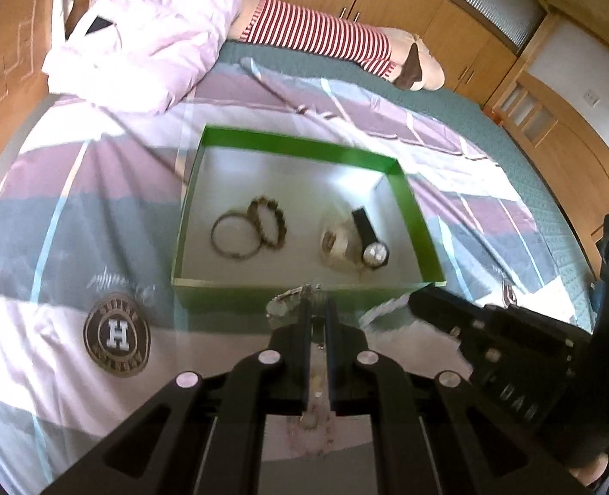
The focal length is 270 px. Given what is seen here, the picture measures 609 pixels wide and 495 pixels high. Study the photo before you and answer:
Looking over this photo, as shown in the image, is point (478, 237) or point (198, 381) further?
point (478, 237)

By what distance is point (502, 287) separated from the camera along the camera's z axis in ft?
1.28

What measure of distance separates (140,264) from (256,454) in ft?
0.86

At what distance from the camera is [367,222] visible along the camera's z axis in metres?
0.31

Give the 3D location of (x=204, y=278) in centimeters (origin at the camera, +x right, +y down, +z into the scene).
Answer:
(-10.5, 3.3, 26.4)

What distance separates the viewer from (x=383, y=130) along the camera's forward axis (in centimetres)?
55.4

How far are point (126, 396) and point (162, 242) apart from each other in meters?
0.17

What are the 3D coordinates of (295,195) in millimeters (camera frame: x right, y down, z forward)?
(-12, -71, 361)

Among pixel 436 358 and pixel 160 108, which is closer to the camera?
pixel 436 358

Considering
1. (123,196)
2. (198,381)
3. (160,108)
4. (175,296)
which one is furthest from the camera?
(160,108)

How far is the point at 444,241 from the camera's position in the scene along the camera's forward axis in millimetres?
400

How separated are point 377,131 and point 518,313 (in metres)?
0.52

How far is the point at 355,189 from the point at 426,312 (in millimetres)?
294

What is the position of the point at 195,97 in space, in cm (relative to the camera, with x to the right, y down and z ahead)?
(-21.9, -29.2, 43.1)

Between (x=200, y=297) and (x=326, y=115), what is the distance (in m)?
0.42

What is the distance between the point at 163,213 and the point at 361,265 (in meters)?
0.25

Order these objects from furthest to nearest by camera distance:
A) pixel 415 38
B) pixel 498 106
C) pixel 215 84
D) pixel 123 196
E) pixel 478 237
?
pixel 498 106 > pixel 415 38 > pixel 215 84 > pixel 478 237 > pixel 123 196

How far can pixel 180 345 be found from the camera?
224 millimetres

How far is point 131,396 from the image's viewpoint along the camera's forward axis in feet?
0.59

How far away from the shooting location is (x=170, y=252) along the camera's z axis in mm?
269

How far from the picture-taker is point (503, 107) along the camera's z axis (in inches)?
44.61

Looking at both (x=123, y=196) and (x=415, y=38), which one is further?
(x=415, y=38)

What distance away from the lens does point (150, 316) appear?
0.744ft
